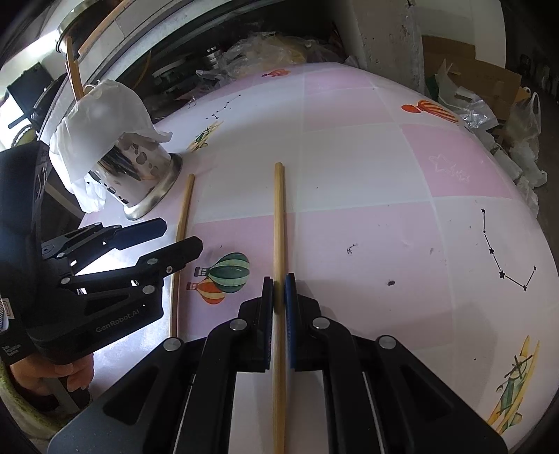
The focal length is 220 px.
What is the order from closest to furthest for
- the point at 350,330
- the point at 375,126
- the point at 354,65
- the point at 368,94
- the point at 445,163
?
the point at 350,330 → the point at 445,163 → the point at 375,126 → the point at 368,94 → the point at 354,65

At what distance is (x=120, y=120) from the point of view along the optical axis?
154 millimetres

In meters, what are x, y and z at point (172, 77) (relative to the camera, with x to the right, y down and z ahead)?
(-0.402, -0.588, 0.593)

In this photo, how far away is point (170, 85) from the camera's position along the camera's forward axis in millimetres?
617

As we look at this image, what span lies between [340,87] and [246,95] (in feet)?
0.550

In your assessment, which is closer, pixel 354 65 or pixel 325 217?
pixel 325 217

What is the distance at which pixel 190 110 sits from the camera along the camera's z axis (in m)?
0.374

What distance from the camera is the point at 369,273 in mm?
116

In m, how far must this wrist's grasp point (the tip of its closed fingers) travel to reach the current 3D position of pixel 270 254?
0.027

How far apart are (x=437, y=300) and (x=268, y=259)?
111 mm

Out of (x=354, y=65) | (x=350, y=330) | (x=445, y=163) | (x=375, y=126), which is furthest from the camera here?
(x=354, y=65)

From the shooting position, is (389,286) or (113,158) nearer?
(389,286)

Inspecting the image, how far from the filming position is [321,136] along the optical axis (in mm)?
192

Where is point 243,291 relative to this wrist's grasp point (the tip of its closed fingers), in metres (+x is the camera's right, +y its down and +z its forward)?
(-0.023, 0.004, 0.009)

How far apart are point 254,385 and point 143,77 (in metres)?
1.029

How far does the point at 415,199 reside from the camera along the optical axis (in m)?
0.126

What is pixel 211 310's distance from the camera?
139mm

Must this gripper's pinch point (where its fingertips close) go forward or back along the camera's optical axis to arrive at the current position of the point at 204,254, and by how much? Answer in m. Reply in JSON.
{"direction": "forward", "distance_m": 0.037}

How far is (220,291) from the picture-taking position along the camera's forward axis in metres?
0.144

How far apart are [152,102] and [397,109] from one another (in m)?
0.883

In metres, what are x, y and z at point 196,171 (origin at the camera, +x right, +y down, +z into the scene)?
(-0.097, -0.071, 0.237)

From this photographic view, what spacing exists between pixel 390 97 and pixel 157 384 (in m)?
0.310

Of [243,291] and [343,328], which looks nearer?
[343,328]

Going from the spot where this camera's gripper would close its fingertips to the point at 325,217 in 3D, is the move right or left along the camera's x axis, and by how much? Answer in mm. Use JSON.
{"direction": "right", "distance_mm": 32}

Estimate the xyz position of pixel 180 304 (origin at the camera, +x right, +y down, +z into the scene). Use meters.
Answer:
(-0.076, 0.058, 0.149)

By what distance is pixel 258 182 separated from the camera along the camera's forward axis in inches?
7.32

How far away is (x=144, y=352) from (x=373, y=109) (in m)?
0.328
